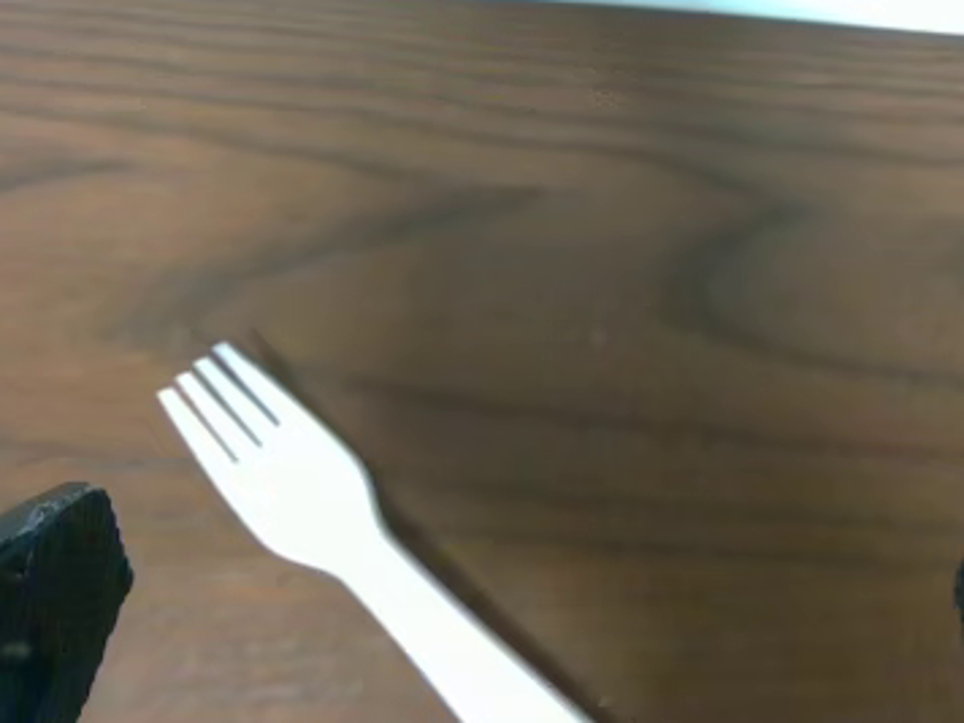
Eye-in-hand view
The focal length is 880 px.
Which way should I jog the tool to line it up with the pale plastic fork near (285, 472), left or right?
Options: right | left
left
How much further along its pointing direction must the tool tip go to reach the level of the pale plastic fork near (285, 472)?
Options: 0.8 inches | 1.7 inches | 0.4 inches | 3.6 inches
3.6 inches
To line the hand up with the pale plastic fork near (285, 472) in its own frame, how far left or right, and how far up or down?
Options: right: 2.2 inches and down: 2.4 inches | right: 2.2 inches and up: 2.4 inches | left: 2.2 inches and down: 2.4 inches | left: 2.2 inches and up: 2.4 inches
left: 2.2 inches and down: 2.4 inches
